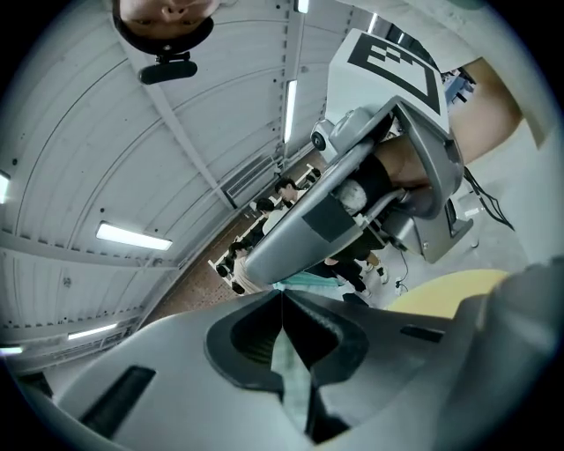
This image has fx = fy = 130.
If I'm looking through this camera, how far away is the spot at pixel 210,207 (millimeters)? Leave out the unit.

2716

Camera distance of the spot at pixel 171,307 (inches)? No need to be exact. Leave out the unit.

98

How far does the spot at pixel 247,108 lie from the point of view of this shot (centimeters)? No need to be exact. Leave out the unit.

164

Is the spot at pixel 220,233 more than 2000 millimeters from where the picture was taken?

Yes.

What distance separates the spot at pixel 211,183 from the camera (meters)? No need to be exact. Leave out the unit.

2.04

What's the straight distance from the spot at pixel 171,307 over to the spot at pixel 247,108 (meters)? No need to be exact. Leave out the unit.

4.59

